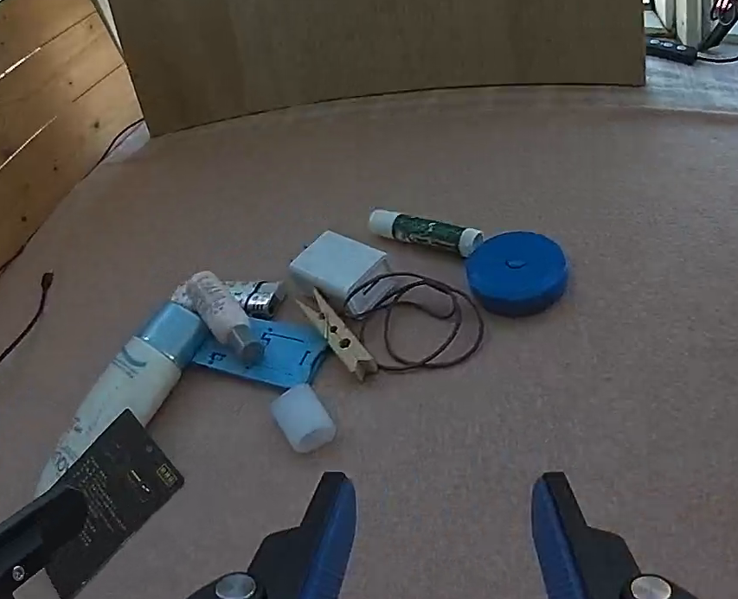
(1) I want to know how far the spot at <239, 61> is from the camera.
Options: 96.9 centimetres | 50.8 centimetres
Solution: 50.8 centimetres
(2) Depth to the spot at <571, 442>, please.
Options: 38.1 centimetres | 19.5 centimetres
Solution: 19.5 centimetres
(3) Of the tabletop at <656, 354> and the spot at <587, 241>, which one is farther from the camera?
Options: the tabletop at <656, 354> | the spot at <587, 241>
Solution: the spot at <587, 241>
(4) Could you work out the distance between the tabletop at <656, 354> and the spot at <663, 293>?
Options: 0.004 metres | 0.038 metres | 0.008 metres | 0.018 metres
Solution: 0.038 metres
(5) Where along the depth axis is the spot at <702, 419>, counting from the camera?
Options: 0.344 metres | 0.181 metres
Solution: 0.181 metres
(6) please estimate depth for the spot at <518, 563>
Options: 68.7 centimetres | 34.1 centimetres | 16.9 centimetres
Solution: 16.9 centimetres
